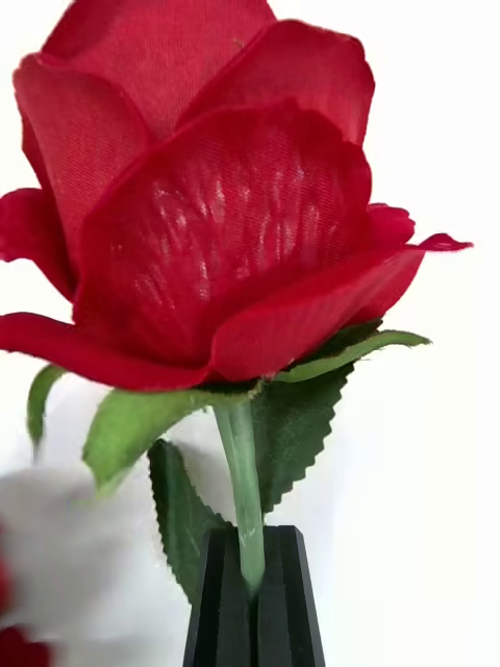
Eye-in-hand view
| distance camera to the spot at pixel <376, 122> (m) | 0.138 |
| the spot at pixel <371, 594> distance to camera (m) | 0.121 |
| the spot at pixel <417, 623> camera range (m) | 0.119 |
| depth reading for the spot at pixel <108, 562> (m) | 0.126 |
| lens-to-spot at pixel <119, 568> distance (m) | 0.126 |
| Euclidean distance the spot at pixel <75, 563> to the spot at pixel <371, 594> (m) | 0.091 |
